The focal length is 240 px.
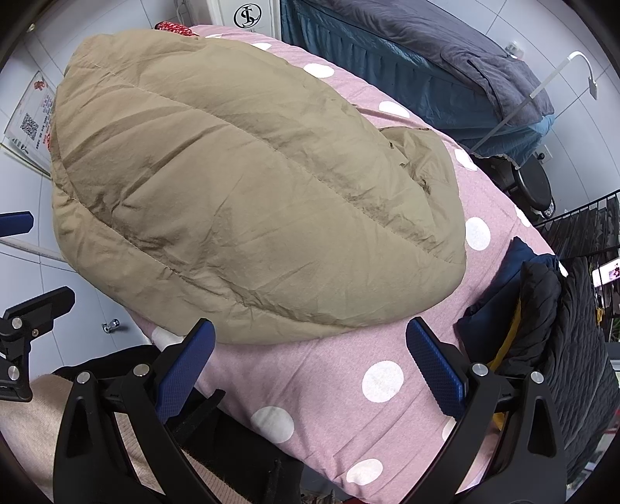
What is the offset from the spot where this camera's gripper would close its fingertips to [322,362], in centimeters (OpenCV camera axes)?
(2.2, 11.7, 19.3)

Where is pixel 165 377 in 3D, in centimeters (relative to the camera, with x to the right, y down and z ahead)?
(-4.9, 4.3, 6.6)

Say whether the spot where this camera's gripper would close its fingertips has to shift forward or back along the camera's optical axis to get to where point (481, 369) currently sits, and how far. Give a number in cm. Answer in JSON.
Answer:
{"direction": "back", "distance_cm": 6.5}

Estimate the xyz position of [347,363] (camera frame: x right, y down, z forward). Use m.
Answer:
(0.058, 0.156, 0.321)

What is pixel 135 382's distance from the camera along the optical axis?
0.189ft

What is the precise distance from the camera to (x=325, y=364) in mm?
322

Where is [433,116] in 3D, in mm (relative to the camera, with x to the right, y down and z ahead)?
(528, -574, 780)

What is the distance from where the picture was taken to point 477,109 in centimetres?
57.6

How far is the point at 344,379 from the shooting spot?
317 mm

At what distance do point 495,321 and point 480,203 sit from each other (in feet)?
0.811

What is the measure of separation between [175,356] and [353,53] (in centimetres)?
133.8

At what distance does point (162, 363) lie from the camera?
73 millimetres

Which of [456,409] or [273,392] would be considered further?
[273,392]

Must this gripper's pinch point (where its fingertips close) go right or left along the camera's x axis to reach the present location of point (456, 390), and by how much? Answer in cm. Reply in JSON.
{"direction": "right", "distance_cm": 5.1}

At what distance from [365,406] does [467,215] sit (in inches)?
15.48

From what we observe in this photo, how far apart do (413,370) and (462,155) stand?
45.9cm

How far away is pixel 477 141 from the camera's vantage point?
0.692 m

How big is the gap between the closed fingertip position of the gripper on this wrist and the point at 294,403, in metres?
0.265

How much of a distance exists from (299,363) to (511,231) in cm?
49.4

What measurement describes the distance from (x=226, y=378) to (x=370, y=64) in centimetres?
128.1

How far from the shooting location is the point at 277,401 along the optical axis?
317 millimetres

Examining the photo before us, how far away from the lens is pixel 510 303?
28.8 centimetres

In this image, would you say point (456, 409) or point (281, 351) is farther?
point (281, 351)

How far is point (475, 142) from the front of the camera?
701mm

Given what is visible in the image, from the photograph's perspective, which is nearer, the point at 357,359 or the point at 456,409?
the point at 456,409
